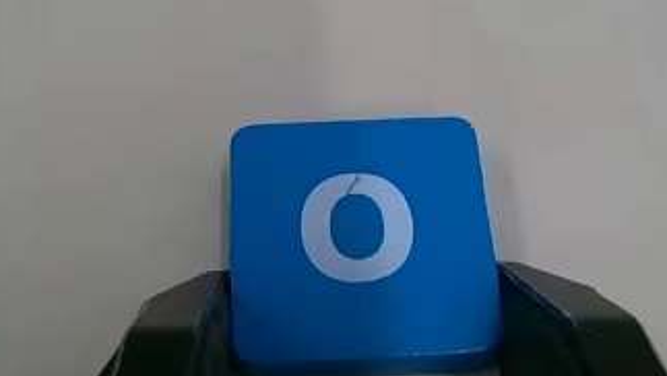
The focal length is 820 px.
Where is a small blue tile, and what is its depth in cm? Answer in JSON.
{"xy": [358, 238], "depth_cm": 9.7}
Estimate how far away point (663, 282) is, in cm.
10.9
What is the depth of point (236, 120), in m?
0.119
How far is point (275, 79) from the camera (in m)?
0.122
